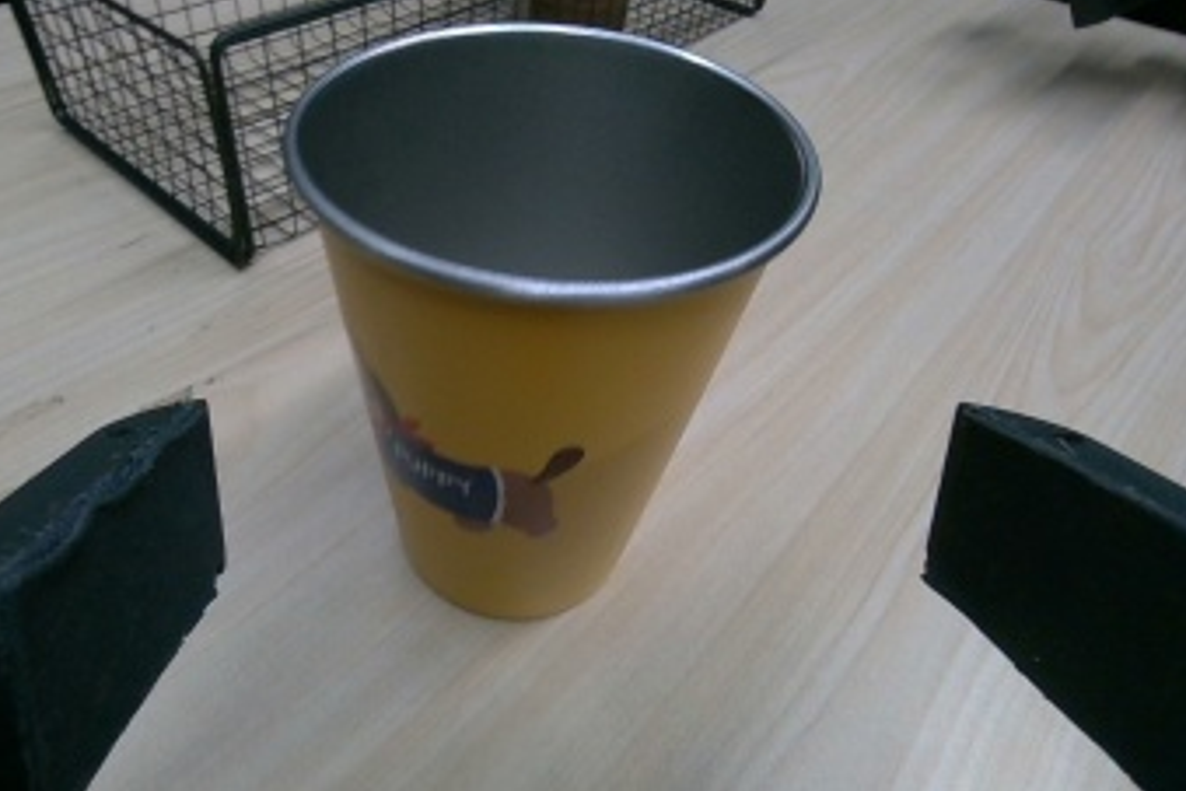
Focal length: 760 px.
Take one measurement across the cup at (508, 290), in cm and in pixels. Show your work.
Physical size ≈ 7.5 cm
Endpoints: (289, 167), (698, 396)
Apparent size = sqrt((698 - 289)^2 + (396 - 167)^2) = 469 px
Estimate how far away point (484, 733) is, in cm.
16.7
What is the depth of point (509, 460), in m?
0.13
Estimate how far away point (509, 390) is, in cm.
11.4
